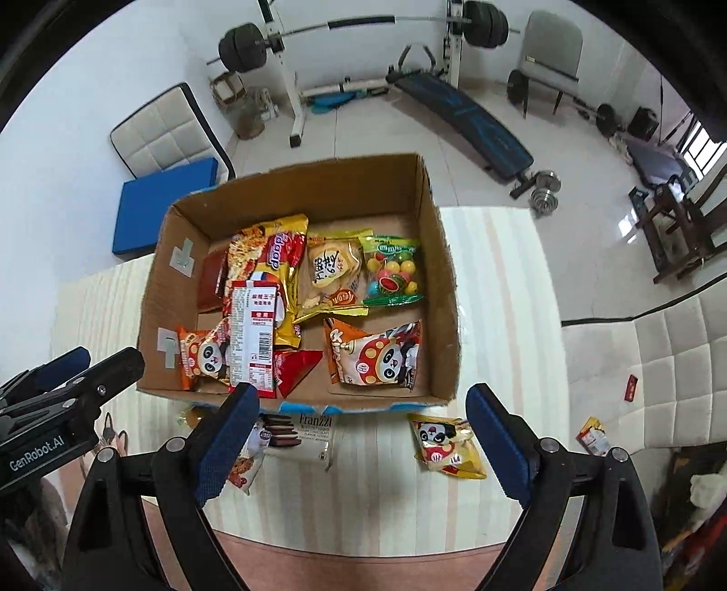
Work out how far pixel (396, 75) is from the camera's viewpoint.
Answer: 126.4 centimetres
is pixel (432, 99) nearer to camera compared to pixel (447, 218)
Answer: No
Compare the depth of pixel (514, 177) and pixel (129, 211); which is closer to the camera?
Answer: Pixel (129, 211)
